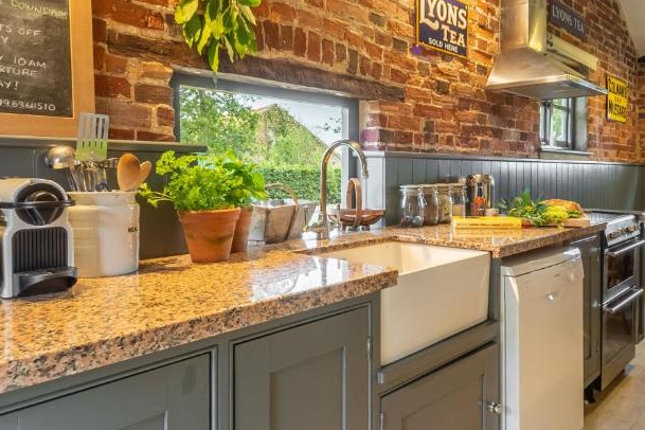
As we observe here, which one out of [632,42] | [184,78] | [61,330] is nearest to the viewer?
[61,330]

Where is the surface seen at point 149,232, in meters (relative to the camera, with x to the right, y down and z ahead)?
(-0.52, 0.05, 1.69)

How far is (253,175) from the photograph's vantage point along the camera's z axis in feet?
5.33

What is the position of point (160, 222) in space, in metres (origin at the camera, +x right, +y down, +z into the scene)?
(-0.50, 0.02, 1.71)

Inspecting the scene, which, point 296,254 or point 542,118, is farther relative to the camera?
point 542,118

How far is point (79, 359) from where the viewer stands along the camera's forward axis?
0.87m

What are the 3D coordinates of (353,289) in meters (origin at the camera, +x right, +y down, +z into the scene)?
(0.08, 0.18, 1.27)

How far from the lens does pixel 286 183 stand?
227 cm

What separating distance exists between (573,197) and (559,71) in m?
1.58

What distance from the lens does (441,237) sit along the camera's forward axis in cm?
205

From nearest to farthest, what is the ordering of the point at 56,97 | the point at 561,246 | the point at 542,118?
1. the point at 56,97
2. the point at 561,246
3. the point at 542,118

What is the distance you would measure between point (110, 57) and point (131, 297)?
0.84 metres

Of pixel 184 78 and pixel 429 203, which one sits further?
pixel 429 203

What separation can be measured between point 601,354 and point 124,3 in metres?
2.63

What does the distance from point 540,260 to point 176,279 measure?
136 cm

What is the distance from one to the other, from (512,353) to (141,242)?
1321mm

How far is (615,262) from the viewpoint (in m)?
2.64

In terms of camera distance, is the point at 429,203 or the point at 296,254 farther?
the point at 429,203

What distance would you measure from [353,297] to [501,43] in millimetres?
2624

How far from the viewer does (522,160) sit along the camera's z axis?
3.37m

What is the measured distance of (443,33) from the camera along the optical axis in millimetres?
2757

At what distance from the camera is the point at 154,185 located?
173 cm

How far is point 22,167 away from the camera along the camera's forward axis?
1467mm
